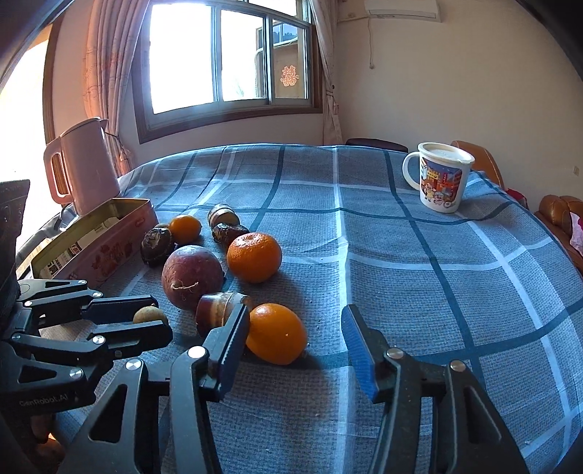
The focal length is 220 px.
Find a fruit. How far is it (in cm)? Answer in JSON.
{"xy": [254, 255], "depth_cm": 17.6}
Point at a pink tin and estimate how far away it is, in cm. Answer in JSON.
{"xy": [102, 241], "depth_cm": 18.5}
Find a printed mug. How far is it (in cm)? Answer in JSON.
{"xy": [444, 165], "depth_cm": 25.3}
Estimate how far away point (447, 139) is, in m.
1.644
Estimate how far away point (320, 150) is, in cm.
40.5
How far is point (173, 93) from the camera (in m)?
0.994
